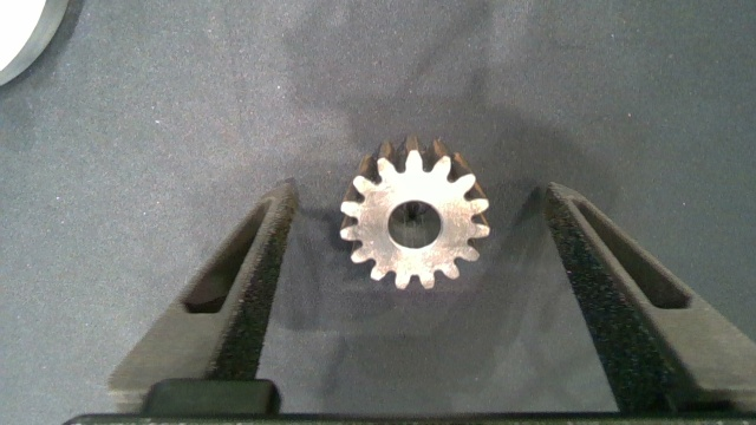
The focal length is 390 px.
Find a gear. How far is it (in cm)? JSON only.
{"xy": [403, 226], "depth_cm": 12.7}
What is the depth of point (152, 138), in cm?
12.6
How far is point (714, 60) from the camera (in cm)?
11.1
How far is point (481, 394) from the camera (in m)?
0.16
